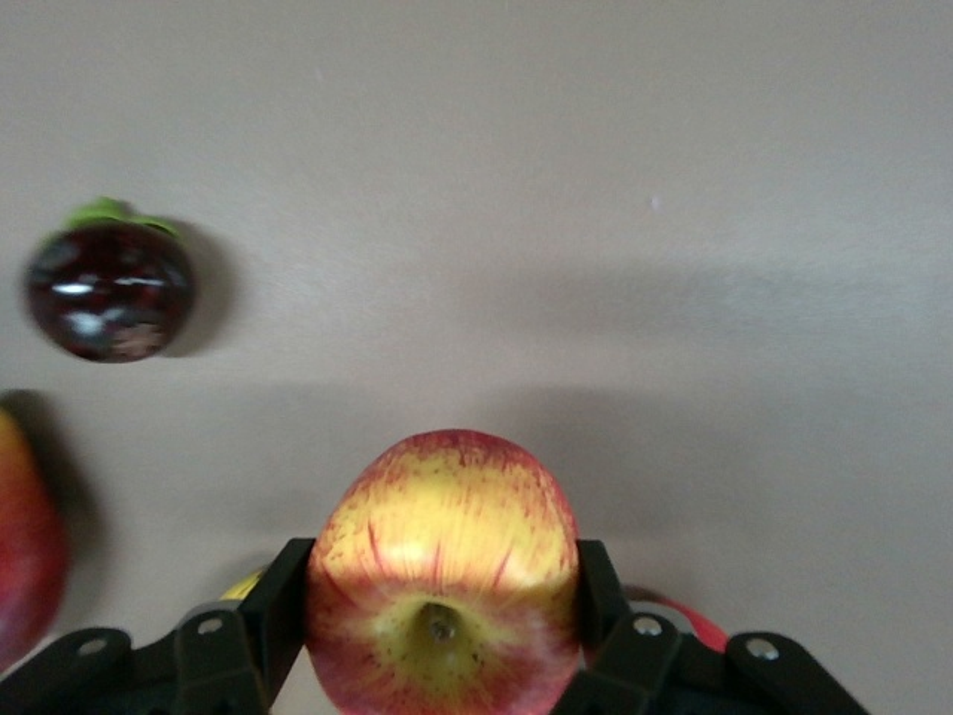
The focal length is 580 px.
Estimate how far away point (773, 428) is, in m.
0.276
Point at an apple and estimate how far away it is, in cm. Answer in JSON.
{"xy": [444, 562], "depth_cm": 12.4}
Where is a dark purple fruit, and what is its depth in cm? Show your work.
Pixel: (110, 283)
Edge pixels: (110, 219), (110, 361)
Apparent span = 361 - 219 = 142 px
Physical span ≈ 5.5 cm
Depth = focal length × physical span / apparent span = 580 × 5.5 / 142 = 22.5 cm
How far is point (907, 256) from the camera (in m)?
0.266
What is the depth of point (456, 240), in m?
0.264
